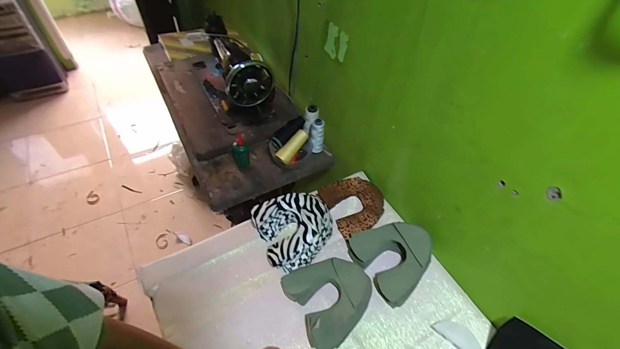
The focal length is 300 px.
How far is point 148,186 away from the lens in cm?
163.9

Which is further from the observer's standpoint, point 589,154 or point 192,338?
point 192,338

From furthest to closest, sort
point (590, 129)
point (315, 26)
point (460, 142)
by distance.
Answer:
point (315, 26) → point (460, 142) → point (590, 129)

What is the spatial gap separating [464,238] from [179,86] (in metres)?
0.96

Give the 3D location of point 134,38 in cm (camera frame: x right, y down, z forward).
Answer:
(-135.3, -104.7, 232.8)

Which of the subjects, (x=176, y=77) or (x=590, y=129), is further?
(x=176, y=77)

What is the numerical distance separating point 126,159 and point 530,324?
6.255 ft

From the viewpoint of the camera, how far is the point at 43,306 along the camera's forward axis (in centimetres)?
26.6

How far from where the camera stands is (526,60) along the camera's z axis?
1.369 feet

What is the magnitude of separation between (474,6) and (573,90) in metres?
0.18

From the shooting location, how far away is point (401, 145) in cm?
71.2

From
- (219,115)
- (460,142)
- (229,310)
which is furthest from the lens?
(219,115)

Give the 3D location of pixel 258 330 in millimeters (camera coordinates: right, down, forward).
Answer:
(-103, 313, 607)

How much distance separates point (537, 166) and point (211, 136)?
774mm

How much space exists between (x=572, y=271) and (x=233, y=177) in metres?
0.74

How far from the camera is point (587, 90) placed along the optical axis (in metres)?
0.37

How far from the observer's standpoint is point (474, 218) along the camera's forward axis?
0.60 metres

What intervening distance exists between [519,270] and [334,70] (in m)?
0.67

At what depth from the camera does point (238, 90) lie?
32.69 inches

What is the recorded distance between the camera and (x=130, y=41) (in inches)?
91.43

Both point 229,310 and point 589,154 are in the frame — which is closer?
point 589,154

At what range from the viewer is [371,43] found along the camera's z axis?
0.72 metres

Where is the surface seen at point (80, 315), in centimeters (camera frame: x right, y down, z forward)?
(-23.4, 14.3, 30.8)
